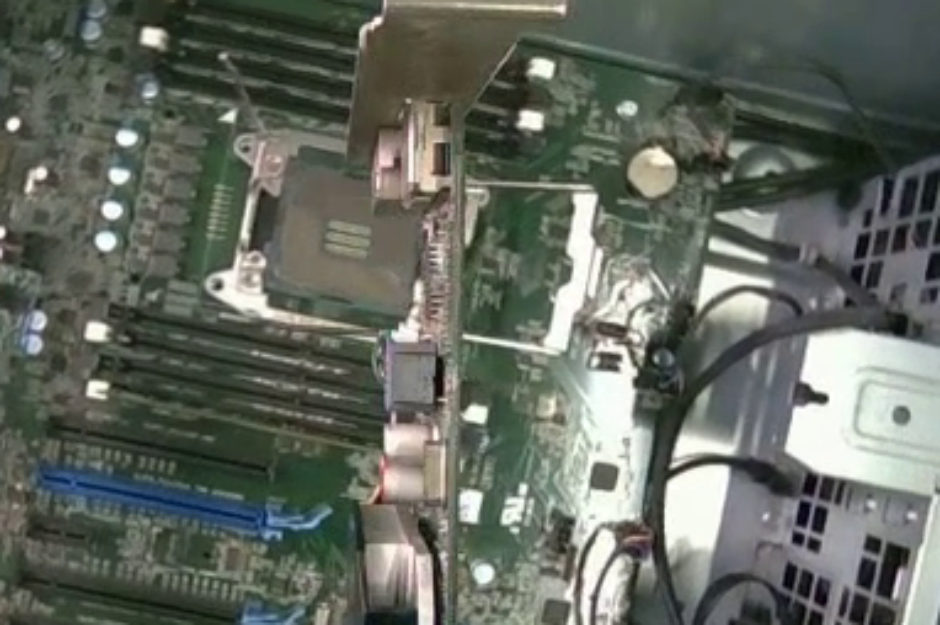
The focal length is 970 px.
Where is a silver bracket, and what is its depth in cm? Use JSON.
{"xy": [892, 414], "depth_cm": 31.2}
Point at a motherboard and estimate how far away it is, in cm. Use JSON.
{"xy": [175, 313], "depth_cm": 38.2}
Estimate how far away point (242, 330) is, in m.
0.384
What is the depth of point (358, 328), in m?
0.385
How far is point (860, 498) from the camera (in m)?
0.357
